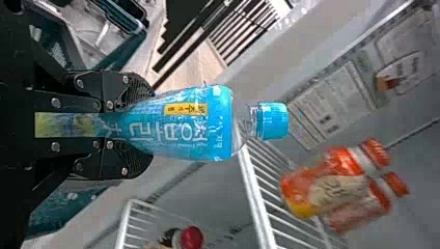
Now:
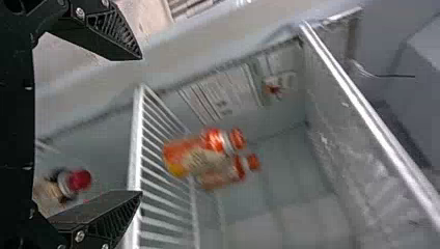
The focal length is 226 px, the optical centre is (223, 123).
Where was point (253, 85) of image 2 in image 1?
[362, 85]
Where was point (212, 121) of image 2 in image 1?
[316, 145]
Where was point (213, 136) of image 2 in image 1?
[343, 156]
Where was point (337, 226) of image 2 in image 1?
out of view
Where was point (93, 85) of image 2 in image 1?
hidden
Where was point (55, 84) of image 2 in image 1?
hidden
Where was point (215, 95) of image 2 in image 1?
[316, 112]
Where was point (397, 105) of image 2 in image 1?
out of view
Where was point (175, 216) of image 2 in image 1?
out of view
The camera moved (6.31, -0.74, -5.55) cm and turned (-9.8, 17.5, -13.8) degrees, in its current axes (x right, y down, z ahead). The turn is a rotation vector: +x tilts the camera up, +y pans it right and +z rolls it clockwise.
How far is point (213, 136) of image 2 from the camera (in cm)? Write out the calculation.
Match in image 1: (343, 156)
Lens distortion: small
With the camera's turn undone = (343, 156) rotated by (9.8, -17.5, 13.8) degrees = (259, 133)
Shift in x = 259 - 213 = 46 px
Pixels from centre = 259 - 223 = 36 px
Depth = (focal length * move right - pixels from centre * move ahead) / shift = (226 * 6.31 - 36 * (-5.55)) / 46 = (1426.06 - (-199.8)) / 46 = 1625.86 / 46 = 35.3 cm
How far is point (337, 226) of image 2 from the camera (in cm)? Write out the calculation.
Match in image 1: out of view, so can't triangulate
Estimated depth ≈ 47.5 cm
